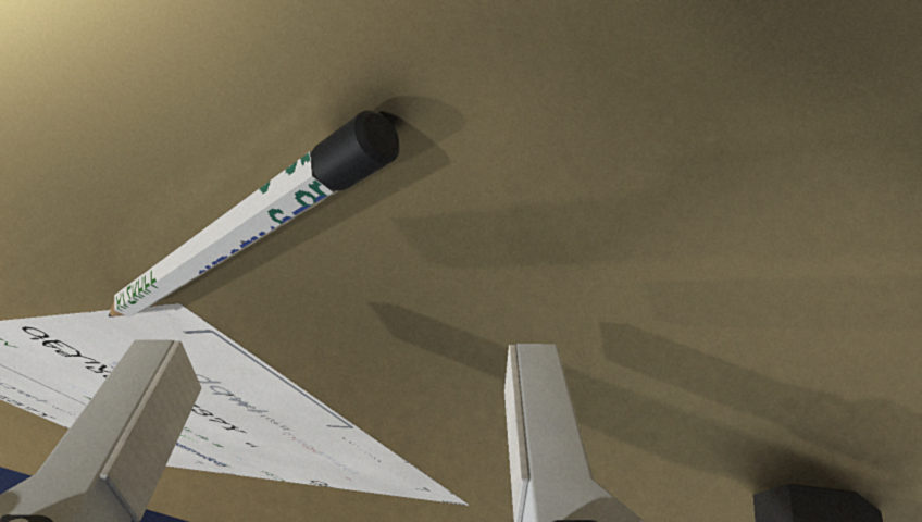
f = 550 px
the pencil @ (270, 207) side relative to gripper (left/right) = left
the sheet of paper @ (228, 409) lateral side vs the fingertips = left
the spot at pixel (325, 42) distance (gripper tips) (cm) = 6.2
end effector to the sheet of paper @ (228, 409) axial (cm) = 8.4
